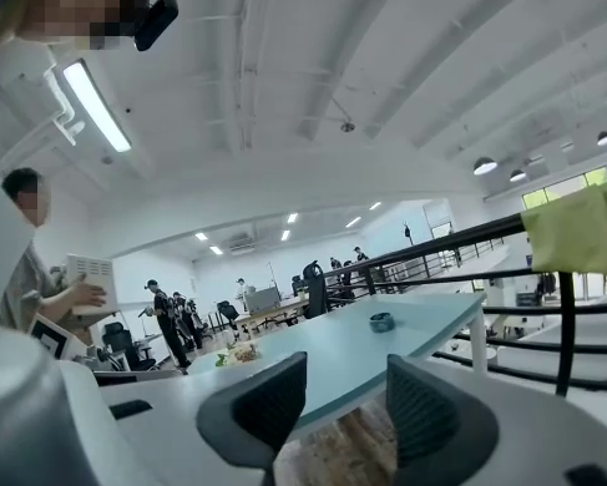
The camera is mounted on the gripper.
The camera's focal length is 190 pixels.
**The spot at (308, 162) or the spot at (453, 359): which one is nearer the camera?
A) the spot at (308, 162)
B) the spot at (453, 359)**
B) the spot at (453, 359)

**The spot at (318, 302) is how far from the spot at (221, 190)?
A) 1.1 m
B) 2.4 m**
B) 2.4 m

**The spot at (264, 142) is less than 2.2 m from camera, true?
A) Yes
B) No**
B) No

